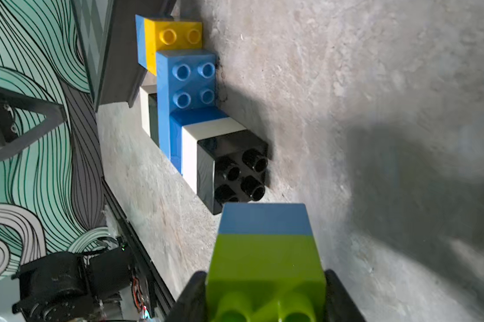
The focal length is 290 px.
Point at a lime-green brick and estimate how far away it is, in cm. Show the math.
Location: (266, 278)
Edge pixels: (208, 307), (324, 307)
Span in pixels = 324 − 208 = 116 px
Real span ≈ 3.1 cm
Distance from the camera = focal length × real span / span in pixels = 290 × 3.1 / 116 = 7.8 cm
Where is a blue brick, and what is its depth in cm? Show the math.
Location: (185, 68)
Edge pixels: (157, 104), (214, 104)
Span in pixels = 214 − 157 = 57 px
Real span ≈ 3.5 cm
Distance from the camera = focal length × real span / span in pixels = 290 × 3.5 / 57 = 17.8 cm
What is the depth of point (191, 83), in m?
0.17
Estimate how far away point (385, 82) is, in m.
0.10
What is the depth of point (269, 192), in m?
0.16
